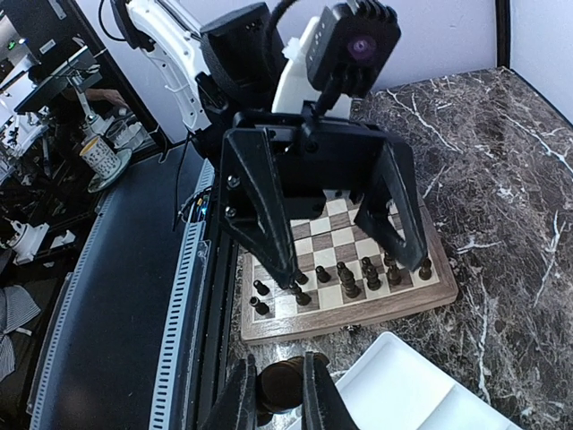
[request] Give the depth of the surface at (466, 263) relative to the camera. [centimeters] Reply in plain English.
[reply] From the lens, the surface at (466, 263) is about 36.1 cm away.
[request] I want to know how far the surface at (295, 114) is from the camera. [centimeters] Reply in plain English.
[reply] The estimated depth of the surface at (295, 114) from the camera is 18.6 cm.
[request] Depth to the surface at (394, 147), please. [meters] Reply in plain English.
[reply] The surface at (394, 147) is at a depth of 0.174 m.
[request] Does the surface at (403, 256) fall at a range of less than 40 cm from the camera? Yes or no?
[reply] yes
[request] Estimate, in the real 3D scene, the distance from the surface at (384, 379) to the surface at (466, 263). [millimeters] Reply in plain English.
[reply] distance from the surface at (384, 379) to the surface at (466, 263) is roughly 189 mm
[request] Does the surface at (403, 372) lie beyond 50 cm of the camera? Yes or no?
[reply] no
